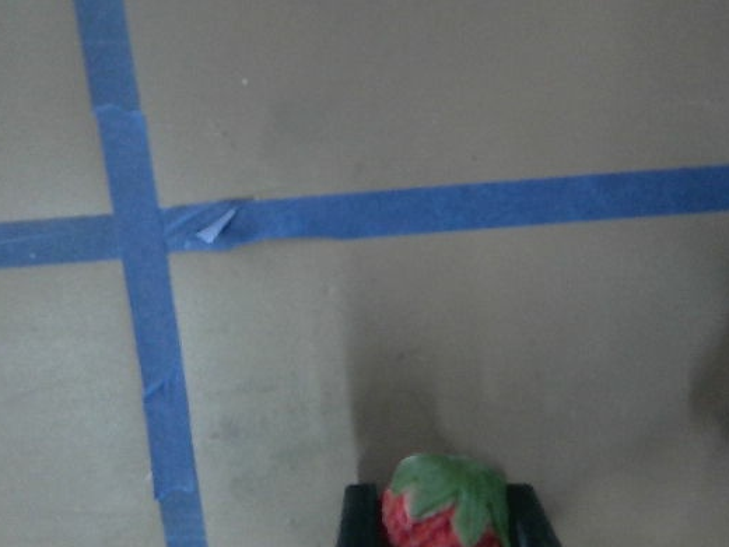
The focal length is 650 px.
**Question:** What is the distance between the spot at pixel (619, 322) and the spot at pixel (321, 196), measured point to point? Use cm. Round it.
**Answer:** 7 cm

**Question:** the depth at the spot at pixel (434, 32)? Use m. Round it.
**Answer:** 0.13 m

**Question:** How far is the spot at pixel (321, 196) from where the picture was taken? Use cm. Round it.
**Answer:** 14 cm

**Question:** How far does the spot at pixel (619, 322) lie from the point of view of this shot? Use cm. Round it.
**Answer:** 14 cm

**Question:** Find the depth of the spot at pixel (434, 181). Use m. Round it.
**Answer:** 0.14 m

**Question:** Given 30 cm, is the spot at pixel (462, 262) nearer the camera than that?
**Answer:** Yes

